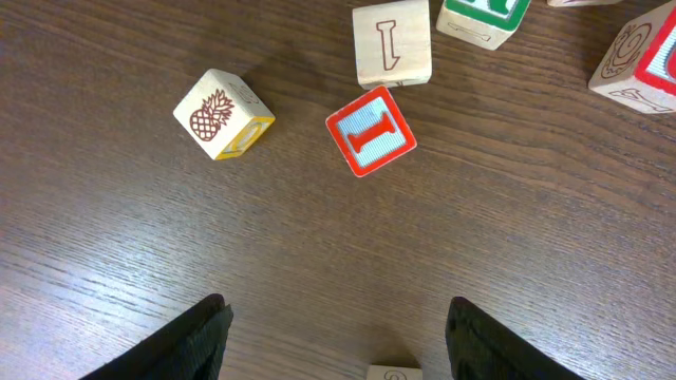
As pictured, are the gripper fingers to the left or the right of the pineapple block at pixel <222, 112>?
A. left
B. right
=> B. right
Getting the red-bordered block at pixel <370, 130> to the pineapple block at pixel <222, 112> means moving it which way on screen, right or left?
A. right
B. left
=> B. left
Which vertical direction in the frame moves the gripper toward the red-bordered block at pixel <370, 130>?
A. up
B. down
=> A. up
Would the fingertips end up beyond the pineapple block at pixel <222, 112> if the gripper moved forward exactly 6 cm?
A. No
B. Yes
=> A. No
